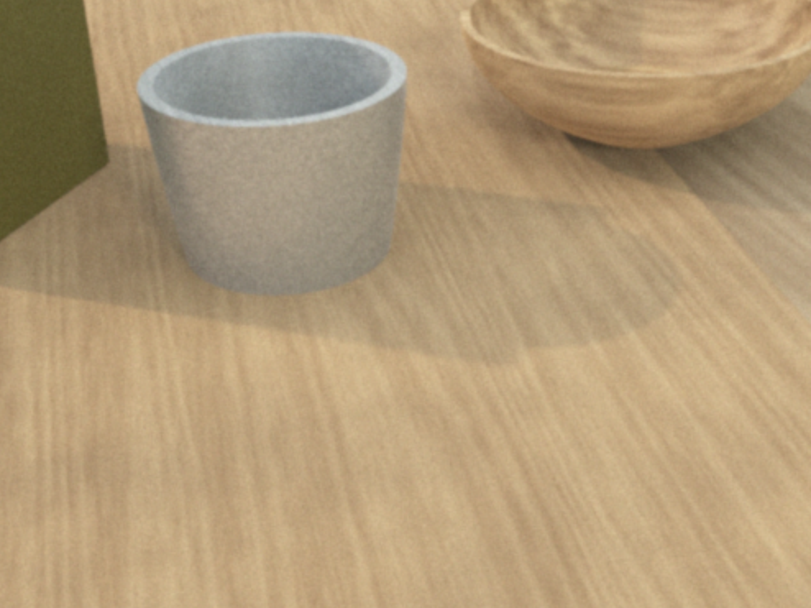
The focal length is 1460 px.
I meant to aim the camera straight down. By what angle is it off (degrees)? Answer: 61
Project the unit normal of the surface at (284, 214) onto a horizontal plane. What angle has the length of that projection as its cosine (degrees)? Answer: 8
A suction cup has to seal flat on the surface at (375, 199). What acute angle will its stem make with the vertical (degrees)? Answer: 82
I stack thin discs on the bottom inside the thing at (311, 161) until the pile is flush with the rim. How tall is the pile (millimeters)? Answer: 35
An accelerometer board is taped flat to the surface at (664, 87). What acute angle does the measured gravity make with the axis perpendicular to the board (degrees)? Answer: 83
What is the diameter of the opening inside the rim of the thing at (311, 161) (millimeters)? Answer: 47
